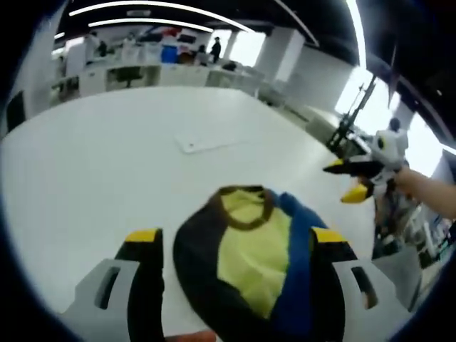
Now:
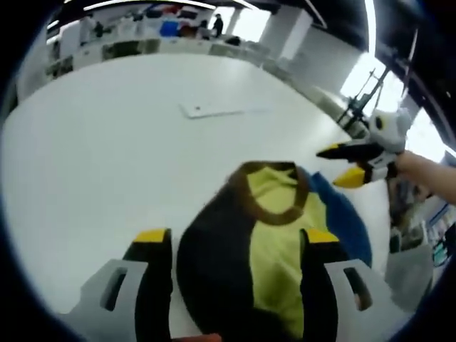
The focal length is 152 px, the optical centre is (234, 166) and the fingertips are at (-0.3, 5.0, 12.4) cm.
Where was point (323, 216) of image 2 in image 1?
[288, 225]
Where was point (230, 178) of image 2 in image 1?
[209, 199]
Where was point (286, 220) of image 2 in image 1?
[254, 228]
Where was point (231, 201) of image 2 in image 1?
[208, 215]
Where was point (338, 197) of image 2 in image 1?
[303, 210]
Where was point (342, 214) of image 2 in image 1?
[305, 224]
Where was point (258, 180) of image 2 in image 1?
[232, 200]
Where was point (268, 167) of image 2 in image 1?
[240, 190]
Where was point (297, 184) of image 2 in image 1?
[264, 202]
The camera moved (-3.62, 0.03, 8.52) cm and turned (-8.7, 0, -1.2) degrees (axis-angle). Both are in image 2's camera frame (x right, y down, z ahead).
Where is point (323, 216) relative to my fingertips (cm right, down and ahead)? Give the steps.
Same point in image 1: (288, 225)
Lens distortion: too large to triangulate
Estimated depth: about 19.8 cm
Right of the camera: about 14.0 cm
Down from the camera: about 7.9 cm
Offset = (right, down, depth) - fingertips = (14.0, 7.9, 19.8) - (-0.3, 5.0, 12.4) = (14.3, 2.9, 7.4) cm
Is that point where the fingertips would close? no
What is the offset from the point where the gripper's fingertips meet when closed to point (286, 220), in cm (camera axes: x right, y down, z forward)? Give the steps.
Same point in image 1: (254, 228)
Lens distortion: too large to triangulate
Estimated depth: about 17.8 cm
Right of the camera: about 6.7 cm
Down from the camera: about 6.9 cm
Offset = (right, down, depth) - fingertips = (6.7, 6.9, 17.8) - (-0.3, 5.0, 12.4) = (7.0, 1.9, 5.4) cm
Is that point where the fingertips would close? no
